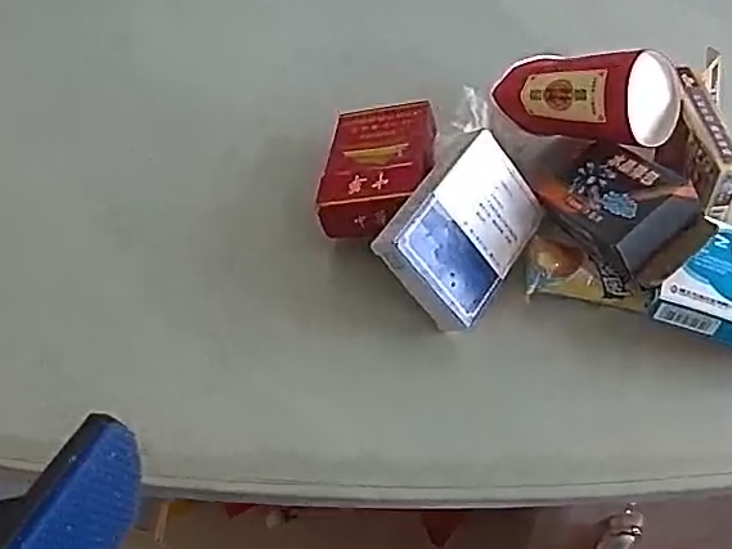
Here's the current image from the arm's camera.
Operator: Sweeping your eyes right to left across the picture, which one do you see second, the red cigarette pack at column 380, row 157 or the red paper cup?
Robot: The red cigarette pack
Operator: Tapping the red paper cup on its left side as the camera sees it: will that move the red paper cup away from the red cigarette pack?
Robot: Yes
